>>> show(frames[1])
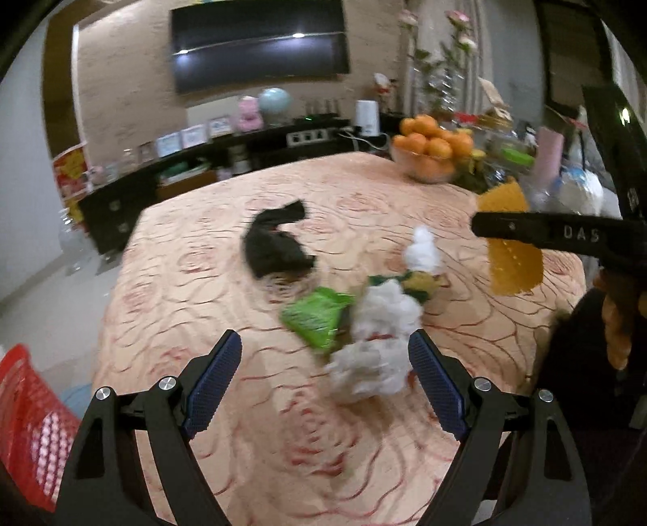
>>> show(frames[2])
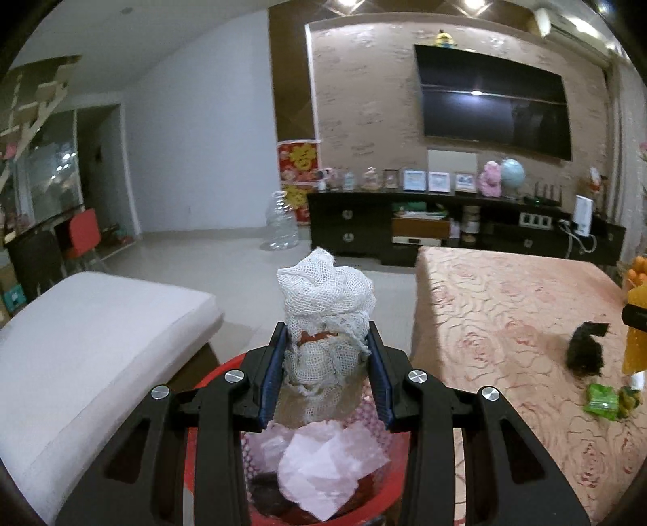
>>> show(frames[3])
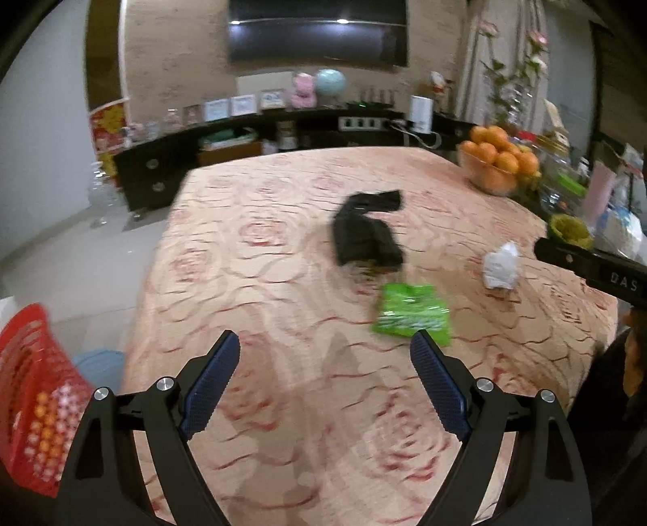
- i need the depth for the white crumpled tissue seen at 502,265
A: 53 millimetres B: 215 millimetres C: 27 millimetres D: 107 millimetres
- B: 215 millimetres
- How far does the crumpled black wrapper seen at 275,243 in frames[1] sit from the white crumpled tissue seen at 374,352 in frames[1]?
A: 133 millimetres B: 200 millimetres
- A: 133 millimetres
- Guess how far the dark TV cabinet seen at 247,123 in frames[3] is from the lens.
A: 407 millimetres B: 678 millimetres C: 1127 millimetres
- C: 1127 millimetres
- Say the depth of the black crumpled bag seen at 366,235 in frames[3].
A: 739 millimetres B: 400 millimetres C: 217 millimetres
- C: 217 millimetres
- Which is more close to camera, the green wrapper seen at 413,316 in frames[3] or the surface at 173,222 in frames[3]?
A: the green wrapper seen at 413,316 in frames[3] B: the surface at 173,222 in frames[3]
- A: the green wrapper seen at 413,316 in frames[3]
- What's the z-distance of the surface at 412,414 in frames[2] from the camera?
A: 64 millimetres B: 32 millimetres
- A: 64 millimetres
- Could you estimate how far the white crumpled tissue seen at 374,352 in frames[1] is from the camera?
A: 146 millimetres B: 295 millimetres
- A: 146 millimetres
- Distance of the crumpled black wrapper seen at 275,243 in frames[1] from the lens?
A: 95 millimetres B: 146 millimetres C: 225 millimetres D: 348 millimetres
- C: 225 millimetres
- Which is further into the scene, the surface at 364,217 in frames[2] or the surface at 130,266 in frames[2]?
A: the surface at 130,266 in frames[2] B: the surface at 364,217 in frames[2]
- A: the surface at 130,266 in frames[2]
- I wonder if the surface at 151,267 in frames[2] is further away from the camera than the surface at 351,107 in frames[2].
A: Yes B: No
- A: Yes
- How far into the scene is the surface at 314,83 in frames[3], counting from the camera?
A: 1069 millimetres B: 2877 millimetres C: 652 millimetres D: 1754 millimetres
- A: 1069 millimetres
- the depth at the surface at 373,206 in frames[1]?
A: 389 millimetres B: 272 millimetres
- A: 389 millimetres
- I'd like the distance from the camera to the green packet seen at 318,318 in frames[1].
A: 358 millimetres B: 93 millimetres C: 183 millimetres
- C: 183 millimetres
